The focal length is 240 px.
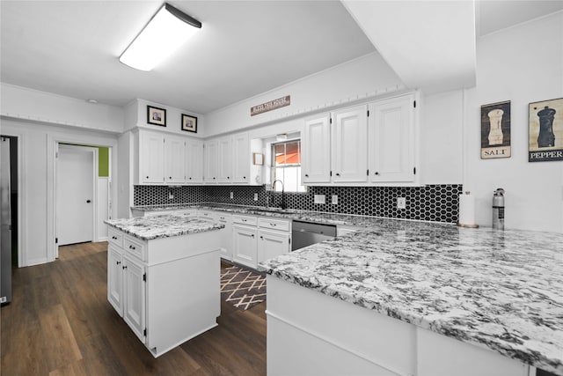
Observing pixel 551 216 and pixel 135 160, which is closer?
pixel 551 216

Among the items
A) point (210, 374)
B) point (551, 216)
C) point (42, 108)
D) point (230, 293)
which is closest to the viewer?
point (210, 374)

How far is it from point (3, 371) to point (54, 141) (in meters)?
3.82

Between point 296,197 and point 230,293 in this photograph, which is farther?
point 296,197

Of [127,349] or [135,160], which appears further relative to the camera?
[135,160]

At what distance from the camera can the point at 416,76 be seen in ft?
7.13

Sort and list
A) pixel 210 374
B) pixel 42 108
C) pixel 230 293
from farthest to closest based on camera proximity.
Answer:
pixel 42 108
pixel 230 293
pixel 210 374

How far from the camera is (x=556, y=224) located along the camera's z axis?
2020 mm

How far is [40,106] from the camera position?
12.5ft

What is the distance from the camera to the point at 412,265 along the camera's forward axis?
3.54 ft

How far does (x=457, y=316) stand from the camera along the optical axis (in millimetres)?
658

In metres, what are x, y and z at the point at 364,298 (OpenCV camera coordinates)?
(0.26, 0.35, 0.77)

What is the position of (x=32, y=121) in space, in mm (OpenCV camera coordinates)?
(-4019, -1067, 3926)

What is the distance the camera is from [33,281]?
10.9 ft

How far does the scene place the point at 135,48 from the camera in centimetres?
253

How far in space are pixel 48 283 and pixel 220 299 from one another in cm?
261

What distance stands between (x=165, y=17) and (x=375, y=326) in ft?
8.66

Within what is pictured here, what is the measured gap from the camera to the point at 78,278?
3.41 m

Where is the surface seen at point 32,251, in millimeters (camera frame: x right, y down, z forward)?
(-4118, 1046, 4008)

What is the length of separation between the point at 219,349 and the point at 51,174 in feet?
14.4

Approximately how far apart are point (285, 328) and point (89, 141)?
17.2 feet

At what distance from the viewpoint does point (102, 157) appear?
5.60 meters
